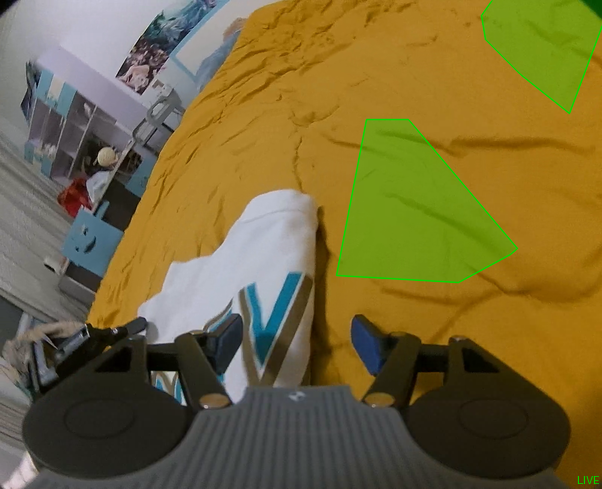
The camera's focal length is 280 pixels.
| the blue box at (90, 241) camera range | 64.8 inches. |
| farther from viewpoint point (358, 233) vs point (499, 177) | Point (358, 233). |
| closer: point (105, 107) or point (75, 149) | Point (105, 107). |
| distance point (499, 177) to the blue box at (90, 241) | 87.7 inches. |
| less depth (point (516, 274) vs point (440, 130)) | Point (516, 274). |
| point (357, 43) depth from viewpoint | 16.6 inches. |
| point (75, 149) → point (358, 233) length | 116.6 inches. |
